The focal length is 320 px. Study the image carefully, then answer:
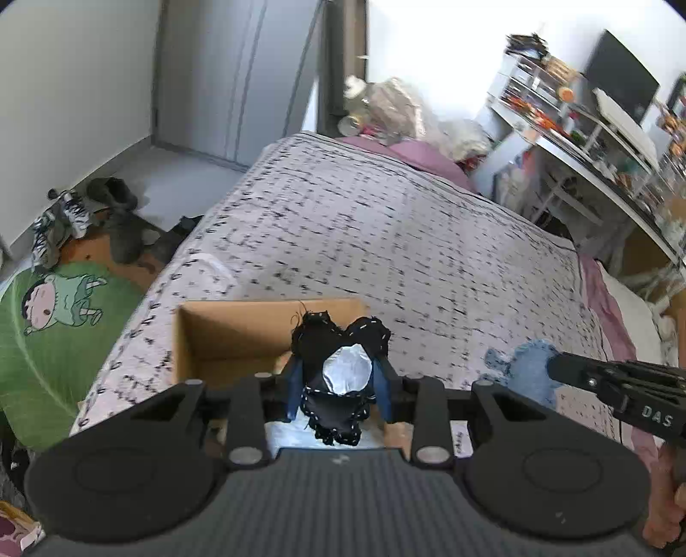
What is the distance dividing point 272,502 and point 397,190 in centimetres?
61.1

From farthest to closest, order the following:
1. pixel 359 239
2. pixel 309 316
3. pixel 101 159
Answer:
pixel 101 159
pixel 359 239
pixel 309 316

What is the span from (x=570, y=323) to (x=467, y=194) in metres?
0.38

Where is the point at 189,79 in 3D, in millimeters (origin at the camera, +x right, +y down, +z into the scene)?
(-665, -915, 1081)

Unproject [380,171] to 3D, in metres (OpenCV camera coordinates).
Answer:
(0.083, -0.237, 0.628)

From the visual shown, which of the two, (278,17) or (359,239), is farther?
(278,17)

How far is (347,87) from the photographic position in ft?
2.43

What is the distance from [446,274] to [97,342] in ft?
2.84

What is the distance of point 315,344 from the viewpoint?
0.15 metres

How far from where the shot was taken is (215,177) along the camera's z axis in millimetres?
1287

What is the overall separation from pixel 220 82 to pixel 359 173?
38.11 inches

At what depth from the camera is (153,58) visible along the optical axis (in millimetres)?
992

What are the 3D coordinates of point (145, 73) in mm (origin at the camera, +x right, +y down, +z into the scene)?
(-879, -959, 1004)

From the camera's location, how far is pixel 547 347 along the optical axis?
19.3 centimetres

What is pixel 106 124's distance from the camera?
945mm

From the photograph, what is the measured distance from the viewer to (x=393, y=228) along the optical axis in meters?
0.53

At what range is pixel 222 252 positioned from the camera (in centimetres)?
38.3

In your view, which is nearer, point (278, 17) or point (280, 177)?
point (280, 177)

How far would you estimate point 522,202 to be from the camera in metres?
1.00

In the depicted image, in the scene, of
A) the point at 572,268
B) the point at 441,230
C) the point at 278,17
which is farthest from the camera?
the point at 278,17

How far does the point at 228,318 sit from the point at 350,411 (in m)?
0.14

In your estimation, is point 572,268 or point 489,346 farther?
point 572,268

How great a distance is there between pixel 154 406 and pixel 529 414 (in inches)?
4.21
